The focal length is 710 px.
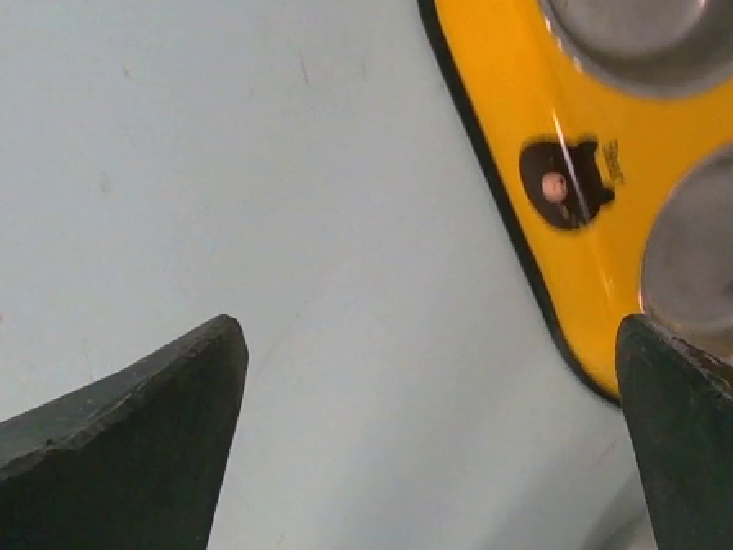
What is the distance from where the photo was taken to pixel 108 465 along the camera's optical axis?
9.2cm

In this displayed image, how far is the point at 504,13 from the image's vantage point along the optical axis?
0.308m

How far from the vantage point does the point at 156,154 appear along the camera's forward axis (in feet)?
1.109

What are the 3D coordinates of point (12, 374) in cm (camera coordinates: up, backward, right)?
(-4.7, -35.5, -16.8)

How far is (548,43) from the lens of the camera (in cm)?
30.7

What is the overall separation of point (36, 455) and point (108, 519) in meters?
0.017

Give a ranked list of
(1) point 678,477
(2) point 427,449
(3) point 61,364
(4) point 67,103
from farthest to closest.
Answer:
1. (2) point 427,449
2. (3) point 61,364
3. (4) point 67,103
4. (1) point 678,477

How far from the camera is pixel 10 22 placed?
314 millimetres

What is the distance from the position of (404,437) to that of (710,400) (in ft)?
1.029

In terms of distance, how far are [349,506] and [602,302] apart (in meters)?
0.181

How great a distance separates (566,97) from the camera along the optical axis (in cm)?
31.5

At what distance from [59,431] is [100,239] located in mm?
271

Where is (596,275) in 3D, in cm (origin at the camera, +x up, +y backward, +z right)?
(0.0, -34.9, 11.7)

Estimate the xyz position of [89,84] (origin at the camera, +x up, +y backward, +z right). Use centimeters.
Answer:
(8.6, -32.5, -12.4)

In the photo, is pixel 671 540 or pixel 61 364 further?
pixel 61 364

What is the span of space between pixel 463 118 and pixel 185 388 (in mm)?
269

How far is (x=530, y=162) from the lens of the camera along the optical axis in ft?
1.118

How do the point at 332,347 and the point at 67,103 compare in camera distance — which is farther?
the point at 332,347

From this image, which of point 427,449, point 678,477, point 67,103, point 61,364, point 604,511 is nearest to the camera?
point 678,477

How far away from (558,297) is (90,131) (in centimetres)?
24.7

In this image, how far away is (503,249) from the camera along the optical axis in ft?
1.238

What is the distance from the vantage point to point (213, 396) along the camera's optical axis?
0.134 metres

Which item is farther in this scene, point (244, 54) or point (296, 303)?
point (296, 303)
